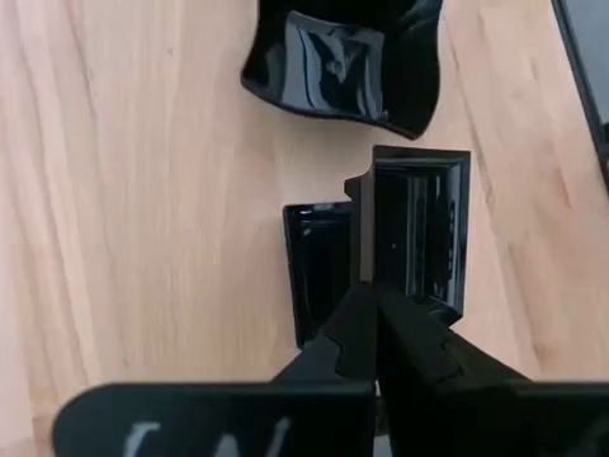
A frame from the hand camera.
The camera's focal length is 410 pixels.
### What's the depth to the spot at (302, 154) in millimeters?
around 206mm

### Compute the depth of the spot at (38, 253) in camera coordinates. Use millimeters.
around 313mm

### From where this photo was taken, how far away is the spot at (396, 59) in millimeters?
around 193mm

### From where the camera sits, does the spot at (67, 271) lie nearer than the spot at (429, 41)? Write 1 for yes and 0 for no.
0

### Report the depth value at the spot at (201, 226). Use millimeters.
around 191mm

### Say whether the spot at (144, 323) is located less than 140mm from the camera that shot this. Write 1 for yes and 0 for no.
0

